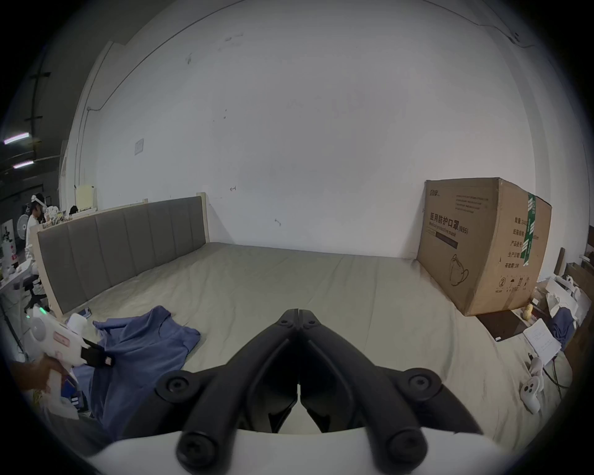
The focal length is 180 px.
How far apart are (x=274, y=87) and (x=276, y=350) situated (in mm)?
1355

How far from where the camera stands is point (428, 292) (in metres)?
0.595

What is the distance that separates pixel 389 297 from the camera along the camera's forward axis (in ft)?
1.925

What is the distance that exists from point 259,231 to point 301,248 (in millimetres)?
313

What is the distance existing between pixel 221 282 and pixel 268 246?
0.551 m

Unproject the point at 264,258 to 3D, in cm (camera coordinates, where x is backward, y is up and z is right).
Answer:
(-98.0, -11.5, -18.2)

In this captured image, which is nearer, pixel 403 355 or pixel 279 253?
pixel 403 355

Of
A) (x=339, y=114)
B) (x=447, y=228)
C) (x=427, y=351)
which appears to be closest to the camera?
(x=427, y=351)

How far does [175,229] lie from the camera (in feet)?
3.085

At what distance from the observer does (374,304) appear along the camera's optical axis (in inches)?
21.75

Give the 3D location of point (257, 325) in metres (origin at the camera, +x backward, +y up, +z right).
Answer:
(-0.462, -0.255, -0.115)

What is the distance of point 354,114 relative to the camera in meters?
0.853

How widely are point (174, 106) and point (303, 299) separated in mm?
1919

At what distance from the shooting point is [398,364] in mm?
304

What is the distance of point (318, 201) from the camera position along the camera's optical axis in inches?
41.34

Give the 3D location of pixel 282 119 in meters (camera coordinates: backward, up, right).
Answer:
(-0.956, 0.756, -0.093)

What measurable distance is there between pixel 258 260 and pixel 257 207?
0.388m

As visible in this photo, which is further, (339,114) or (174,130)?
(174,130)

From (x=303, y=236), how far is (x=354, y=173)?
50.5cm

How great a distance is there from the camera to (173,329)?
0.388 meters

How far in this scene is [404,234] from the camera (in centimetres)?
97.5

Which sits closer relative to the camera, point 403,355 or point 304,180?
point 403,355

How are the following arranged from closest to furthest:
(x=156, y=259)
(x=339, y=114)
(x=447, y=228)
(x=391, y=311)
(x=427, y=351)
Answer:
(x=427, y=351) < (x=391, y=311) < (x=447, y=228) < (x=156, y=259) < (x=339, y=114)
